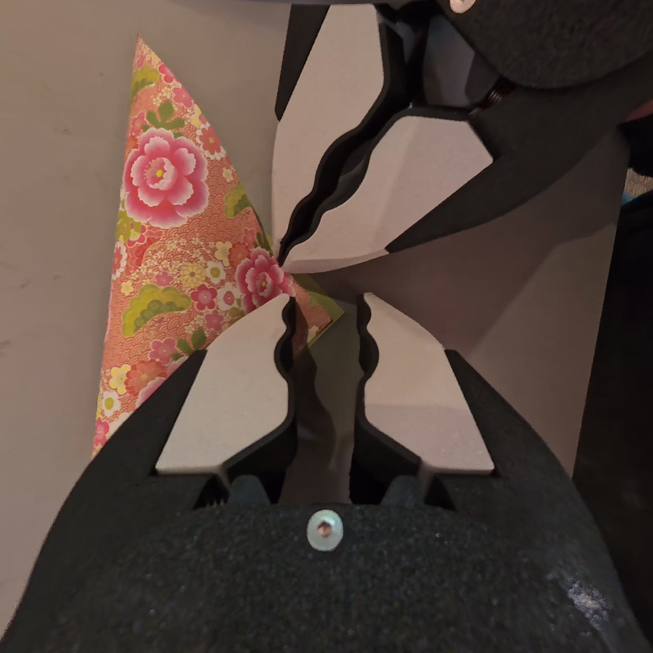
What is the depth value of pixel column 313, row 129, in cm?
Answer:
About 10.0 cm from the camera.
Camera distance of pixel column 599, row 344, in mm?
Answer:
About 176 mm.
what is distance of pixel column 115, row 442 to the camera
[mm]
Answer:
Pixel column 115, row 442 sits about 68 mm away.
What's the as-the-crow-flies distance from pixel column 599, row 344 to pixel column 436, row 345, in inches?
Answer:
The distance is about 5.8 in.
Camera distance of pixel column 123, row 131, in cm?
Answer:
Roughly 14.3 cm.
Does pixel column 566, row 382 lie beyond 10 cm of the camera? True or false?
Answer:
true
